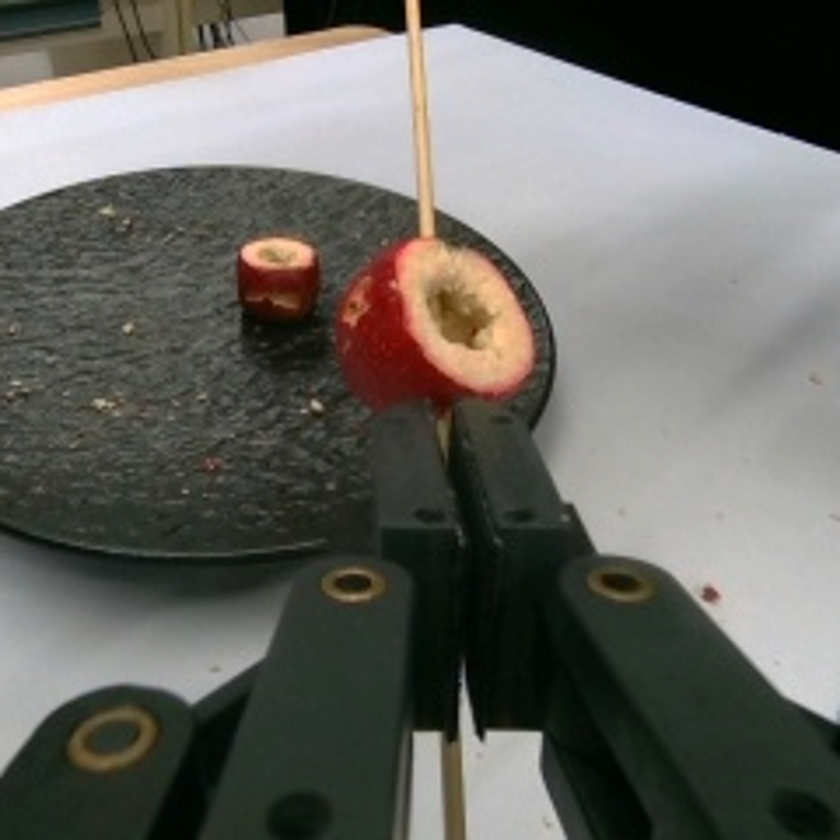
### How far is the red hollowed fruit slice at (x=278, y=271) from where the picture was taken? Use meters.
0.251

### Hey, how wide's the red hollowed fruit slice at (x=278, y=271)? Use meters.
0.027

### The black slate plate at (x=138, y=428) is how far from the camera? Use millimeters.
213

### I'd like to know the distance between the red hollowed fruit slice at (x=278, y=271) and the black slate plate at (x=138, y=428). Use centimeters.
7.3

